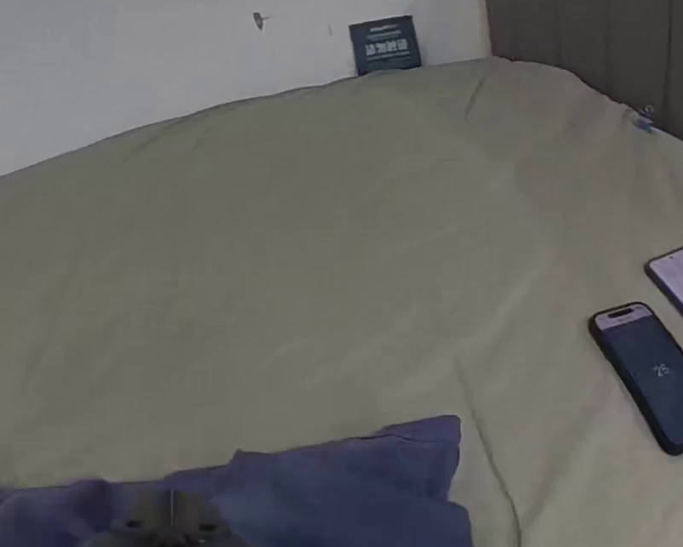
(1) Of the two, the spot at pixel (x=142, y=412) and the spot at pixel (x=99, y=71), which one is farther back?
Solution: the spot at pixel (x=99, y=71)
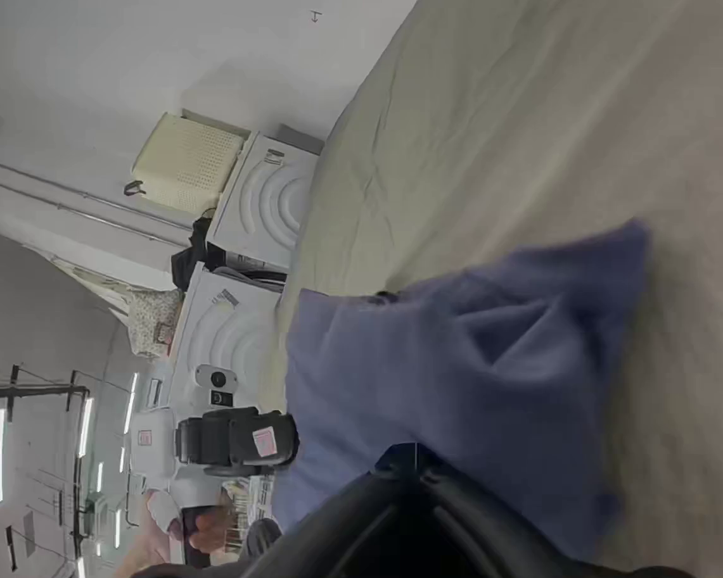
(2) Of the two, the spot at pixel (x=601, y=28) and the spot at pixel (x=144, y=331), which one is farther back?
Solution: the spot at pixel (x=144, y=331)
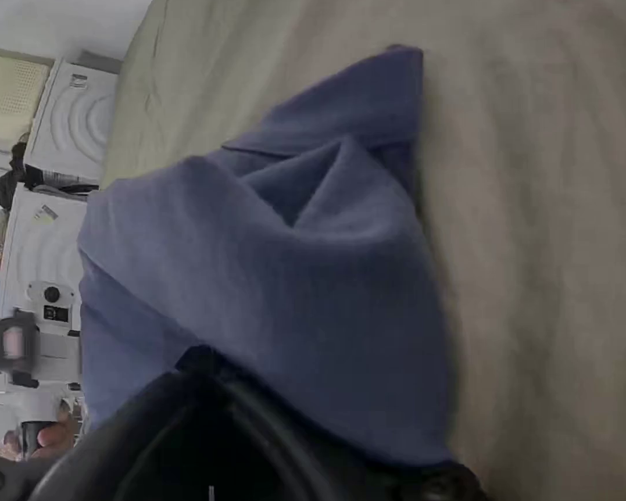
(3) Of the two, the spot at pixel (x=351, y=95) and the spot at pixel (x=43, y=386), which one is farther back?
Solution: the spot at pixel (x=43, y=386)
